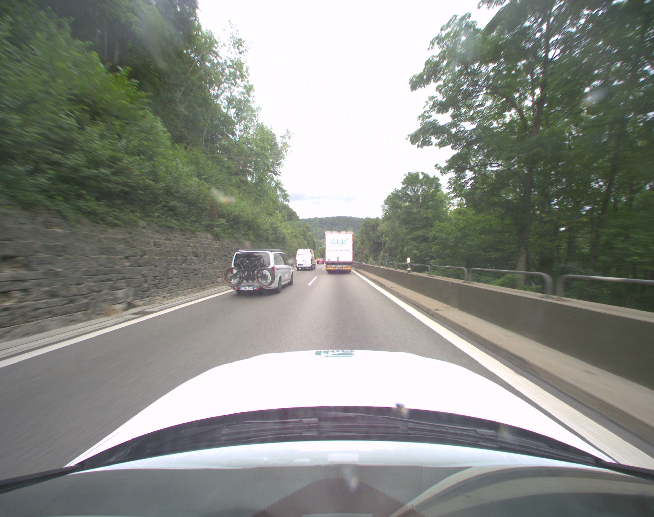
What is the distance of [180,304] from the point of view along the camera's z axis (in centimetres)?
812

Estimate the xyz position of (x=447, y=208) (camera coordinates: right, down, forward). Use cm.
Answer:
(1667, -680, 3503)

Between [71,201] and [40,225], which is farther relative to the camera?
[71,201]

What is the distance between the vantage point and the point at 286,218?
165 ft

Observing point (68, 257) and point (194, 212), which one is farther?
point (194, 212)

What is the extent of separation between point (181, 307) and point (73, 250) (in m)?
2.90

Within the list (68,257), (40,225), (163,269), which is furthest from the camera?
(163,269)

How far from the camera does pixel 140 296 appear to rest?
25.1 ft

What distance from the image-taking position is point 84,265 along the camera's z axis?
6.22m

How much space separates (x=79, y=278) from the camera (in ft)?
19.7

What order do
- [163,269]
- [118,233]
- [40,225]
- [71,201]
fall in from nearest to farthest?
[40,225], [71,201], [118,233], [163,269]

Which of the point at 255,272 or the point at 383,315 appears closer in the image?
the point at 383,315

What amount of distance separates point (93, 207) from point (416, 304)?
9684mm

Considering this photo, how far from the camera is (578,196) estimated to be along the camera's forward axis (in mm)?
11685

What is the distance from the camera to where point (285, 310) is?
712 centimetres

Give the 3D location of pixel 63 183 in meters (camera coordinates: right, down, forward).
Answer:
(-6.83, -1.85, 6.24)

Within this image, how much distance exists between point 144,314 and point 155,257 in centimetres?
273

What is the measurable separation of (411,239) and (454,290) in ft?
69.1

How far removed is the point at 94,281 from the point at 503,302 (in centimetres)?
959

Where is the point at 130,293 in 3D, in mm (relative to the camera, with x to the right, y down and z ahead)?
(-6016, 1071, 7324)

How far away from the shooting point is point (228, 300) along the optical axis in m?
8.29

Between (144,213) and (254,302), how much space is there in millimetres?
5102

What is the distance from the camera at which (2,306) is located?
4.52 meters
